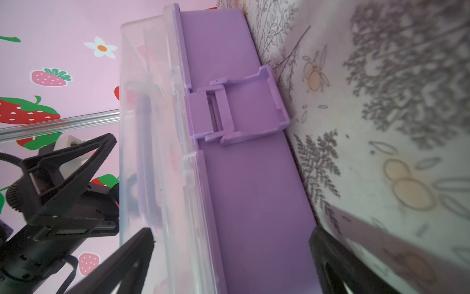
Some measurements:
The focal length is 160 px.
fingertip move to the latch located at 236,107 (L/R, U/D, F/B): 4mm to the right, 54mm up, 61mm forward
